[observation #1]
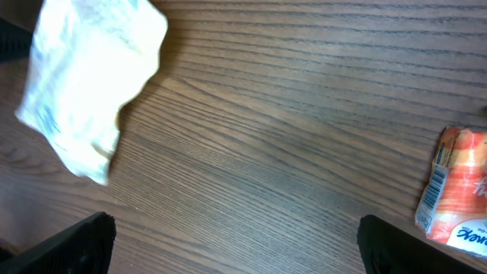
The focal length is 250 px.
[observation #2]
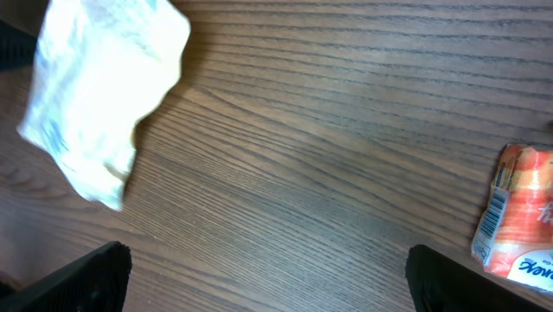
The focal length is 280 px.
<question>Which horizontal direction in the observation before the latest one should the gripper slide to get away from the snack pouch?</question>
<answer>Left</answer>
